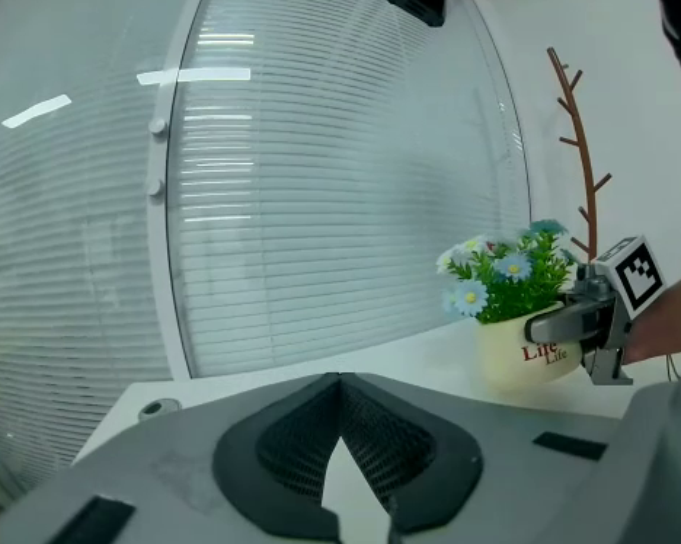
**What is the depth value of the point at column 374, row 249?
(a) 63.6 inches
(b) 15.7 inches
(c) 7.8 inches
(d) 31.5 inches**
(b)

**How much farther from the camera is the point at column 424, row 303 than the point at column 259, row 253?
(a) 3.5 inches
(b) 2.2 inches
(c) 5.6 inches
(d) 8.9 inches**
(c)

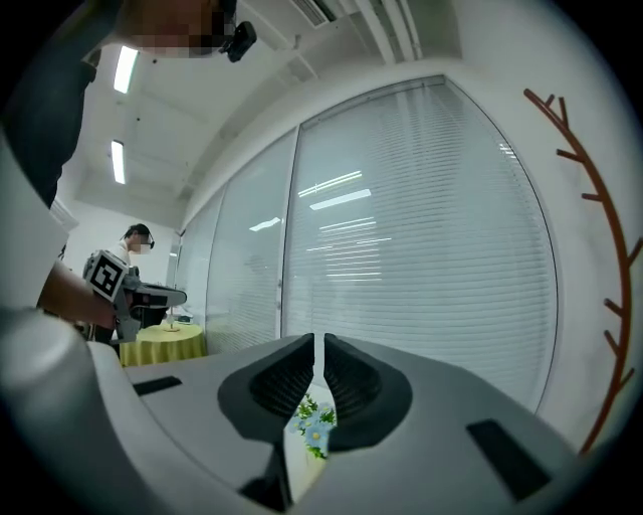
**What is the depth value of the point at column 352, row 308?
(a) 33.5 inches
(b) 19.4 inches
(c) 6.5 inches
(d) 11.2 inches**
(b)

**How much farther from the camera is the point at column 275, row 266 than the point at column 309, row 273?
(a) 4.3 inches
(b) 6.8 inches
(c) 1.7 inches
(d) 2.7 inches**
(a)

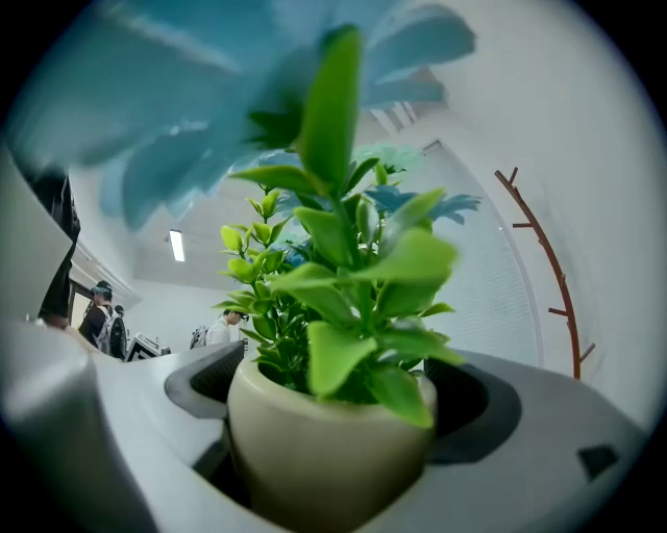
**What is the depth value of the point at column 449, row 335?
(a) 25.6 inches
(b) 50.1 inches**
(a)

